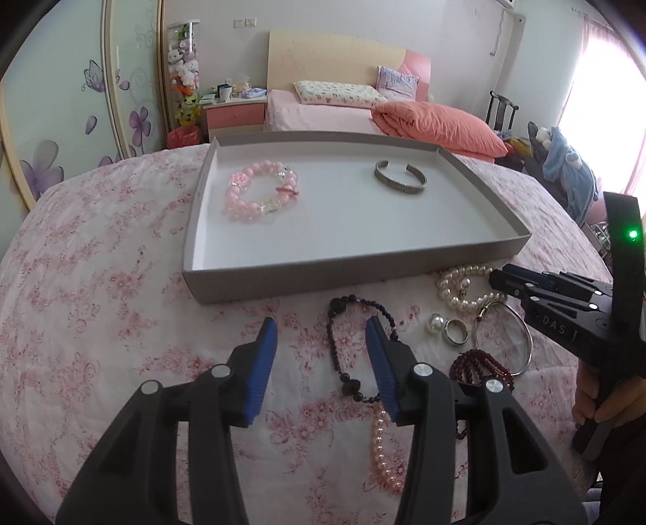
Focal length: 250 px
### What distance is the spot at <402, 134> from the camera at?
110.0 cm

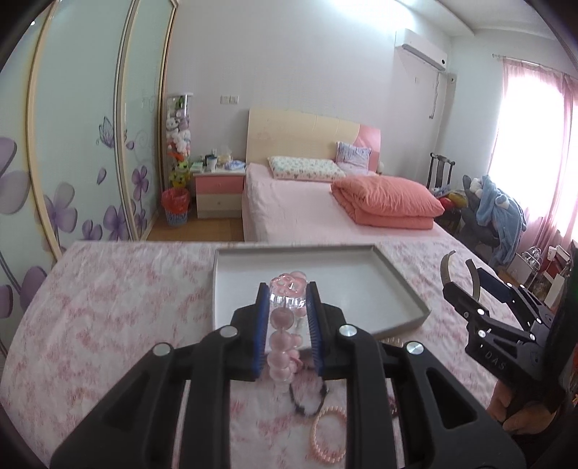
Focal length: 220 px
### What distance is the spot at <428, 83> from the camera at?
199.2 cm

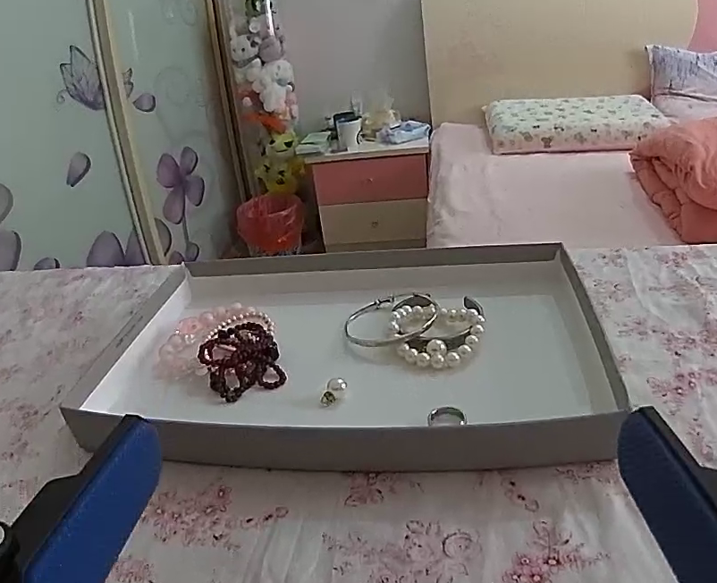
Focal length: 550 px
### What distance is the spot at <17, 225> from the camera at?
114.5 cm

